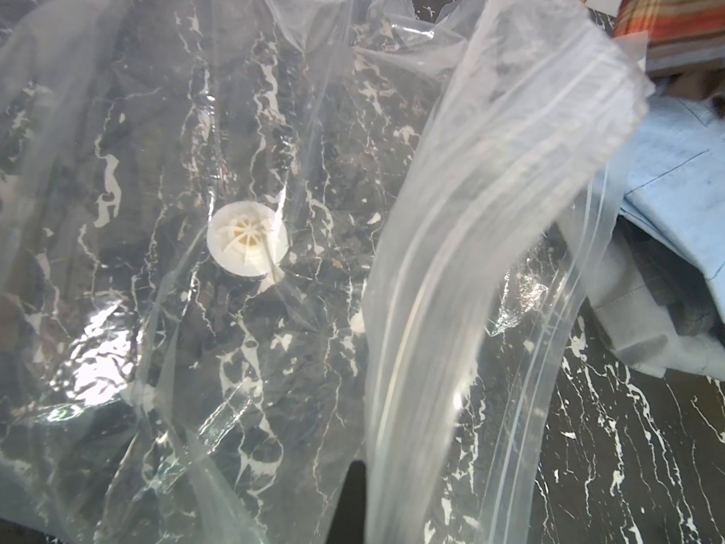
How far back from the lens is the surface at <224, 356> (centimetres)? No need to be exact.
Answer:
22 cm.
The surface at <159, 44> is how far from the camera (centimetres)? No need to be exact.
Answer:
29 cm.
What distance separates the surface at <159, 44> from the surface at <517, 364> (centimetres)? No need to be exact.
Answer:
38 cm.
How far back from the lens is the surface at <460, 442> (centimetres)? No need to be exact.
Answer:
25 cm.
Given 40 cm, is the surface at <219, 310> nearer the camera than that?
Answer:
Yes.
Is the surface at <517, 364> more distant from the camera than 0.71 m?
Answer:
No.
